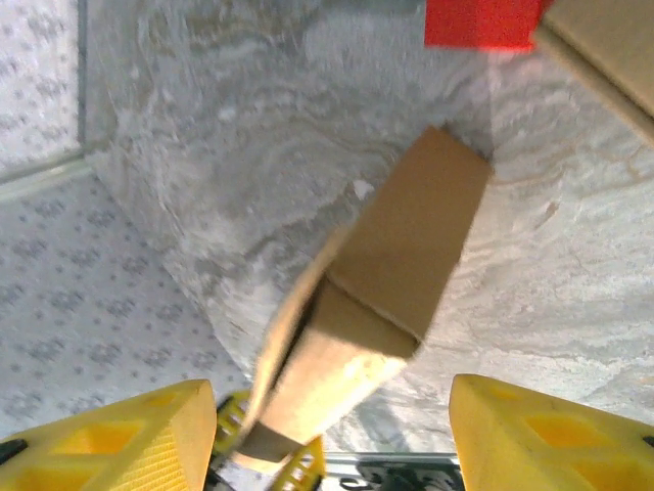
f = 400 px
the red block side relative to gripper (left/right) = Right.
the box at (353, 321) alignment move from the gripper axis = 0.01 m right, then 0.02 m down.
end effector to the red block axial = 0.16 m.
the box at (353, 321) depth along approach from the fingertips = 0.06 m.
